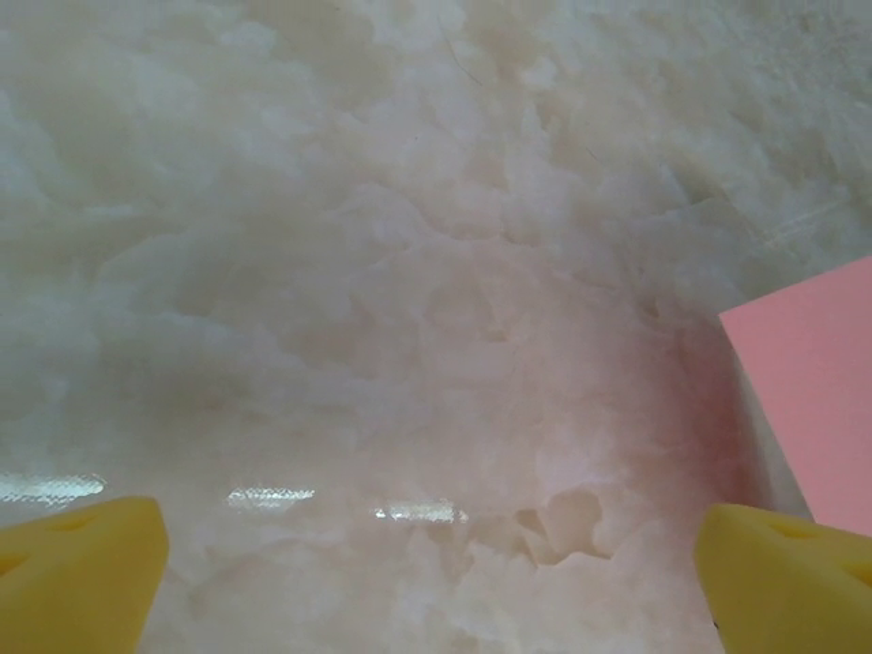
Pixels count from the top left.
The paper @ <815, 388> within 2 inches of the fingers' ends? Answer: Nope
